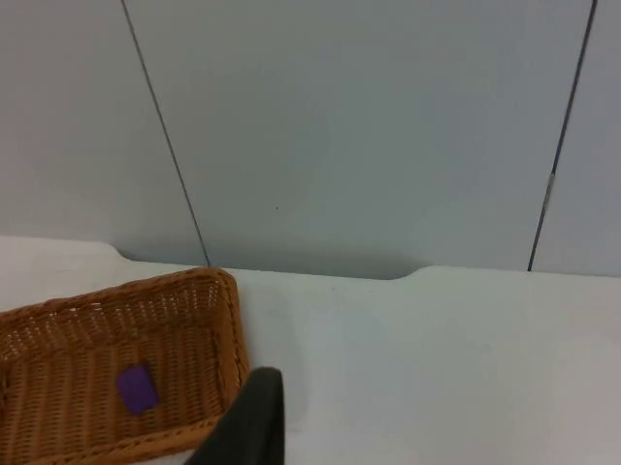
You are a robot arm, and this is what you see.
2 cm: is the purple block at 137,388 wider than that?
Yes.
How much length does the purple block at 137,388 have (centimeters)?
4.7
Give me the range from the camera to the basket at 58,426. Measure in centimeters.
60.5
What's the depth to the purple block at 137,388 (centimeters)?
59.9
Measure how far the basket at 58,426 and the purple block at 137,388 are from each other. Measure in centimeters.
9.0
